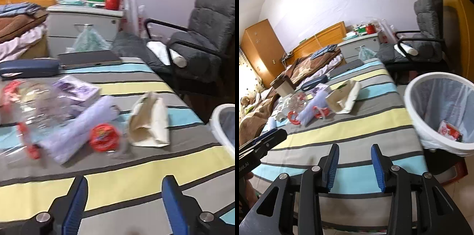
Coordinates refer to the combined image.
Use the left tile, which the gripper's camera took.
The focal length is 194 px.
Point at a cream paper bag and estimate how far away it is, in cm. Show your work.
Location: (148, 119)
Edges: (145, 94), (149, 147)
Apparent size = √((149 − 145)² + (147 − 94)²) = 53 px
True size ≈ 7.9 cm
Distance = focal length × true size ÷ apparent size = 194 × 7.9 ÷ 53 = 28.9 cm
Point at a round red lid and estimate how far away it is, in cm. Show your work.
Location: (104, 137)
Edges: (89, 137), (119, 137)
Apparent size = 119 − 89 = 30 px
True size ≈ 3.9 cm
Distance = focal length × true size ÷ apparent size = 194 × 3.9 ÷ 30 = 25.2 cm
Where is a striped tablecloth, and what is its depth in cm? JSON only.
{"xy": [2, 192], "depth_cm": 17.0}
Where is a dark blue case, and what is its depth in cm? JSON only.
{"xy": [27, 68], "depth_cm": 34.5}
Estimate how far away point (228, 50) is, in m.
0.65
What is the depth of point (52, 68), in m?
0.36
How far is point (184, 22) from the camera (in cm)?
123.8
